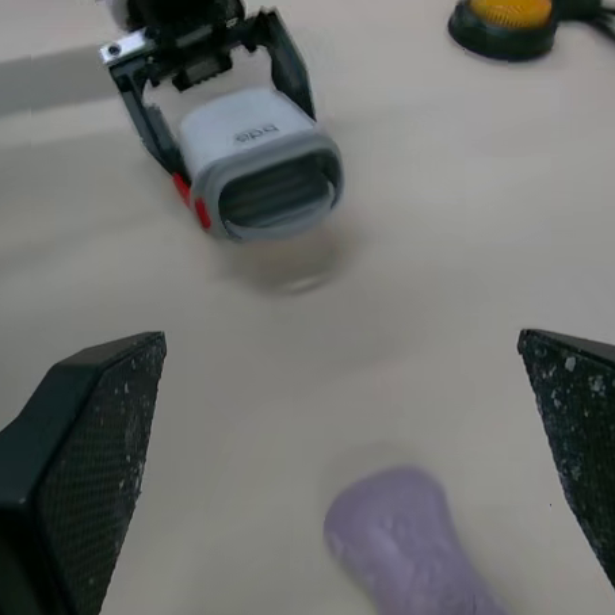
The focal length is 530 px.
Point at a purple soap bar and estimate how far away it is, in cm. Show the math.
Position in the image: (389, 526)
Edges: (369, 594), (459, 546)
Span in pixels = sqrt((459 - 369)**2 + (594 - 546)**2) = 102 px
Real span ~ 3.1 cm
Depth = focal length * real span / span in pixels = 530 * 3.1 / 102 = 16.1 cm
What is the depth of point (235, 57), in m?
0.36
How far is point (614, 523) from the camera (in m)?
0.07
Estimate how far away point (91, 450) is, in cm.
6.8
